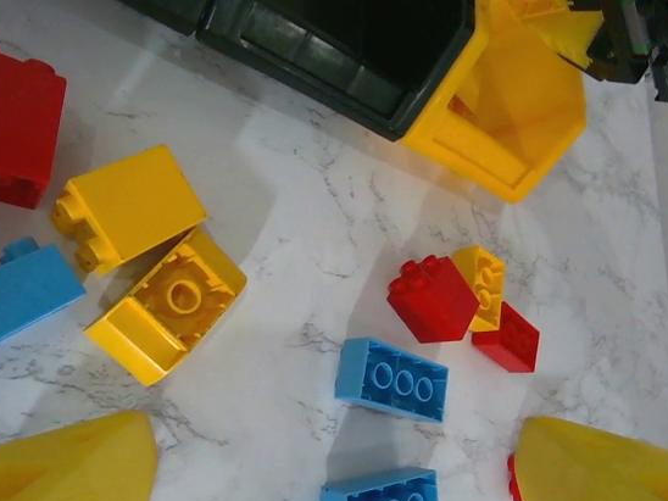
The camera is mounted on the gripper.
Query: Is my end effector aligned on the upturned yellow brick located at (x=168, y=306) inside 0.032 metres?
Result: no
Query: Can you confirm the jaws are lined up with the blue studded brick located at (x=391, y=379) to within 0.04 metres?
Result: no
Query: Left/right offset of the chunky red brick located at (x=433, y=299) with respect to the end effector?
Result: It comes to 0.052 metres to the right.
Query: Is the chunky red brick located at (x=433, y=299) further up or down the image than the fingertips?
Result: In the image, the chunky red brick located at (x=433, y=299) appears further up.
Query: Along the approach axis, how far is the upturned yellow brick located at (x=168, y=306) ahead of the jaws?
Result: 0.084 metres.
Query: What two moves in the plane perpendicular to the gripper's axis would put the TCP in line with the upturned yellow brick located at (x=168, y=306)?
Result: Move 0.064 metres to the left and 0.021 metres down.
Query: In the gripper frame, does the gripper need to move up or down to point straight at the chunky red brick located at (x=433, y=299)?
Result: To aim directly at the chunky red brick located at (x=433, y=299), the end effector must shift, in its own frame, down.
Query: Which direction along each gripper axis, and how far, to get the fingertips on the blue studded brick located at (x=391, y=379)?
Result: Using the gripper's own axes, the move from the fingertips to the blue studded brick located at (x=391, y=379) is 0.028 metres to the right, 0.088 metres down and 0.123 metres forward.
